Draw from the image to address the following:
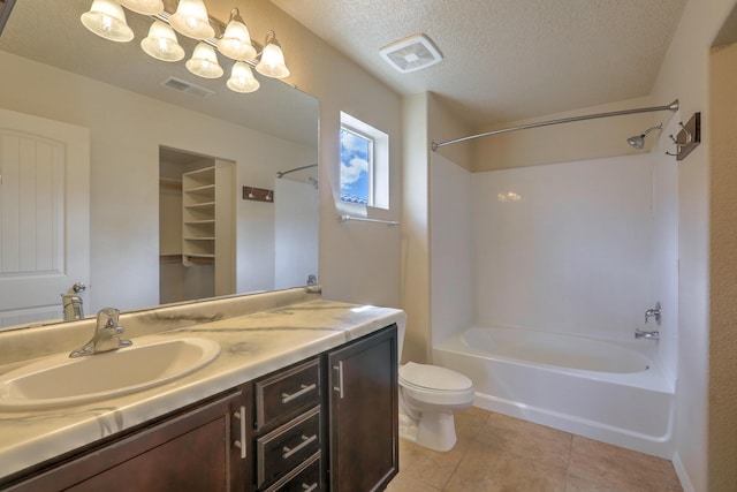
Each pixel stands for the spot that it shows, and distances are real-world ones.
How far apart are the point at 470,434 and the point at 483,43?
2392 millimetres

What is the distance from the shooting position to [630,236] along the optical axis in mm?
2701

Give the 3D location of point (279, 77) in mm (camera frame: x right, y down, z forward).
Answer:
(-419, -789, 1535)

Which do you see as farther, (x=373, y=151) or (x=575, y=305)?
(x=575, y=305)

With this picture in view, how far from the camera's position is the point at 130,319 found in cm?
112

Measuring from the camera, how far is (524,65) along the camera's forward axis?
217 cm

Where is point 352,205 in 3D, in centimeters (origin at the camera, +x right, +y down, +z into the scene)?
(-10, -26, 209)

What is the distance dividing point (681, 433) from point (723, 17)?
6.34 feet

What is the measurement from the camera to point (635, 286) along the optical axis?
8.83ft

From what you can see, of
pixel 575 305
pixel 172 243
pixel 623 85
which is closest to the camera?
pixel 172 243

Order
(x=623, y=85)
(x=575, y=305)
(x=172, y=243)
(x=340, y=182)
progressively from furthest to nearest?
(x=575, y=305) → (x=623, y=85) → (x=340, y=182) → (x=172, y=243)

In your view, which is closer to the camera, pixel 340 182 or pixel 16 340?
pixel 16 340

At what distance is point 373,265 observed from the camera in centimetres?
229

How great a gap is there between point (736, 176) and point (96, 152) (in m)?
2.37

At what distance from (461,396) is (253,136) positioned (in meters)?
1.77

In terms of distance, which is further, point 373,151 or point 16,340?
point 373,151

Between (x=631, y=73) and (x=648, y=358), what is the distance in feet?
6.67

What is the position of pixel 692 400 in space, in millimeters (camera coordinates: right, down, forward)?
(1532, 729, 1547)

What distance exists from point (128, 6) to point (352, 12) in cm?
99

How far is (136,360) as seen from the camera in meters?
1.00

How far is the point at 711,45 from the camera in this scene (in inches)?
52.1

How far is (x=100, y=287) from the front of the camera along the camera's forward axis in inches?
43.3

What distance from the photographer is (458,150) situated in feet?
10.1
